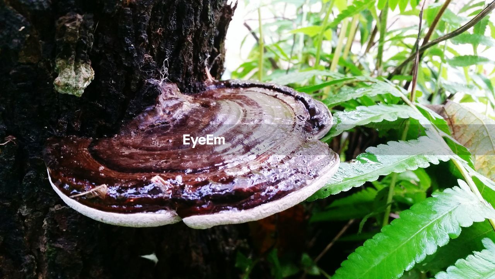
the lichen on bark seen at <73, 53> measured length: 4.2 cm
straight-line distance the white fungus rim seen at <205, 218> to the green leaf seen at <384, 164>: 10.7 cm
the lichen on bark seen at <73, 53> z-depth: 18.7 cm
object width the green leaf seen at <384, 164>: 1.7 cm
